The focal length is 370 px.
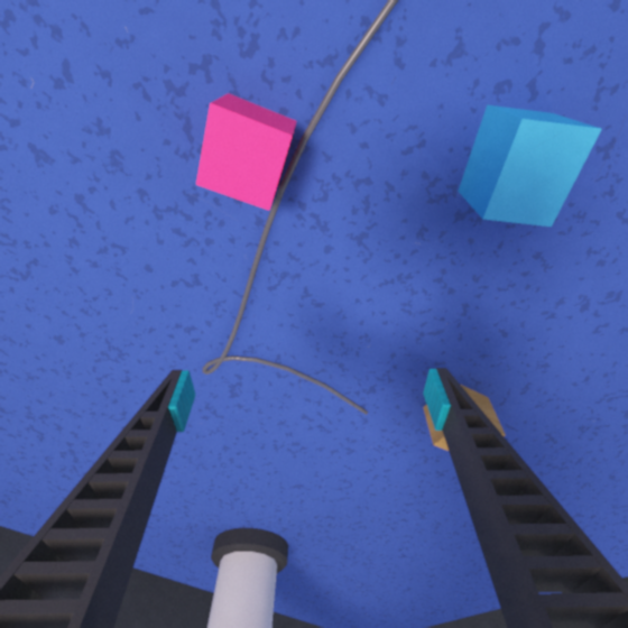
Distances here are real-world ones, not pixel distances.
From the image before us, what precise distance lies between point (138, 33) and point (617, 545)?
0.637m

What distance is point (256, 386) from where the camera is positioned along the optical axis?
0.931 ft

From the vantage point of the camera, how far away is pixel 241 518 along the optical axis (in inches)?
16.18

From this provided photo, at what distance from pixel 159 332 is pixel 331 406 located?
0.461 ft

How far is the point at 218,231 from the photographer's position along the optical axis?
8.24 inches

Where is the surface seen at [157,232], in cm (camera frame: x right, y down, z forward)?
(-8.9, -4.6, 21.0)

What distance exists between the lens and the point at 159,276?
0.228 metres

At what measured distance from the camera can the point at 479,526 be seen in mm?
82

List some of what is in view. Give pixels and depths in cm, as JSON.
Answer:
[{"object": "cube", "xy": [243, 150], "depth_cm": 15.2}, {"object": "block", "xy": [525, 164], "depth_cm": 14.9}]

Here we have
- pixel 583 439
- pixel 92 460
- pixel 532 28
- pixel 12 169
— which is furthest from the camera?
pixel 92 460

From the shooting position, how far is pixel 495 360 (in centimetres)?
26.3

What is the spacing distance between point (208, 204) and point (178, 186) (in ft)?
0.055

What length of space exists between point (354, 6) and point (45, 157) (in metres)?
0.163

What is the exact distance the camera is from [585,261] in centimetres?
21.6

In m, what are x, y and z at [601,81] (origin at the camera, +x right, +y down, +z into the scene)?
(0.126, -0.102, 0.163)

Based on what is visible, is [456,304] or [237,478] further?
[237,478]

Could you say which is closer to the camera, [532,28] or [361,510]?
[532,28]

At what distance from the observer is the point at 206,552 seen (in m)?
0.466
